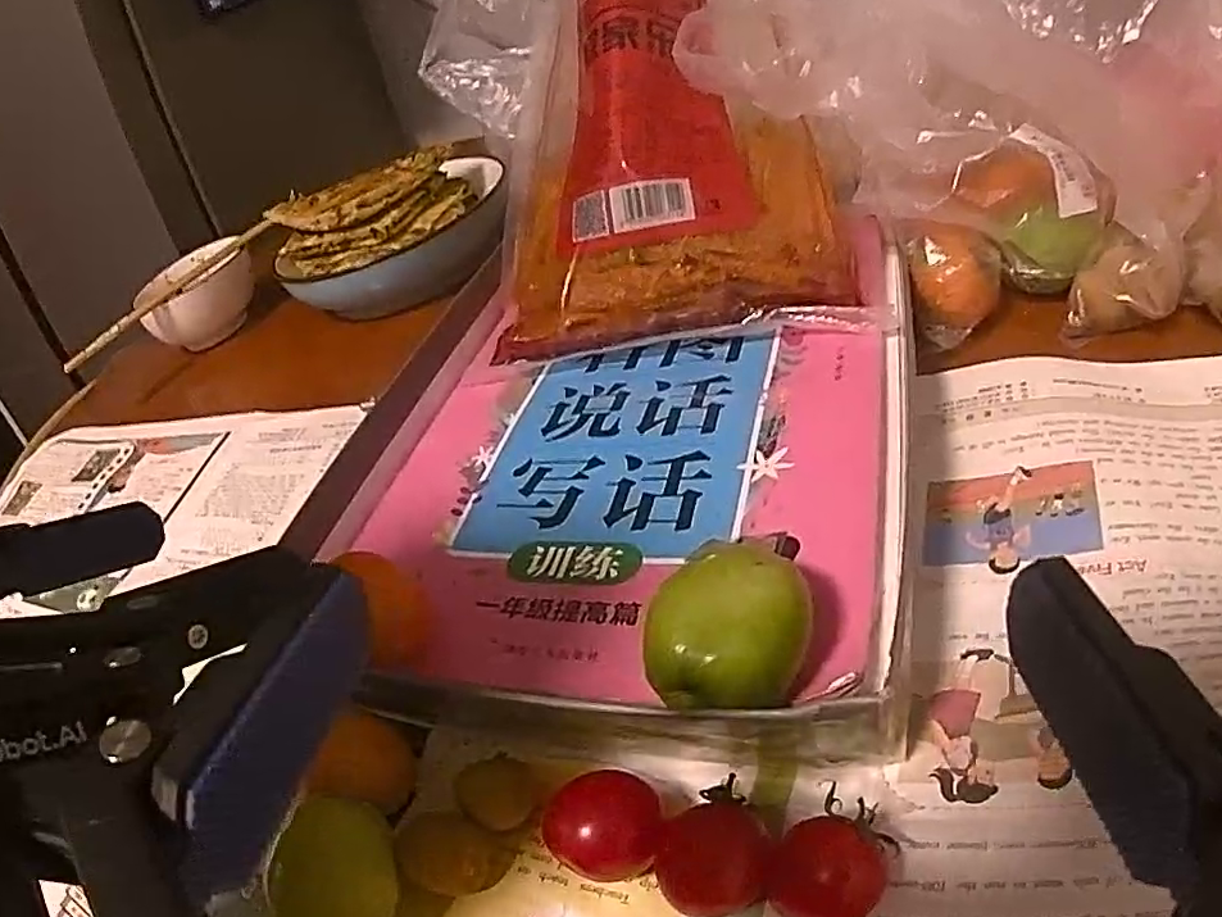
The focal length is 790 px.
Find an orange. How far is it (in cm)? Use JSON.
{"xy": [398, 607], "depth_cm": 23.0}
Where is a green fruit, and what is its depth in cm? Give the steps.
Location: (734, 618)
Edges: (643, 625), (812, 625)
Apparent size = 812 - 643 = 169 px
True size: about 4.5 cm
Distance = focal length * true size / apparent size = 790 * 4.5 / 169 = 21.0 cm
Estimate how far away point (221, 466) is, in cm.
39.9
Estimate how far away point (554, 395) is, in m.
0.364
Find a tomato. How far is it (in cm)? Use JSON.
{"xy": [605, 821], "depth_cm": 17.0}
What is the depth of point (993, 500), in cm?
26.0
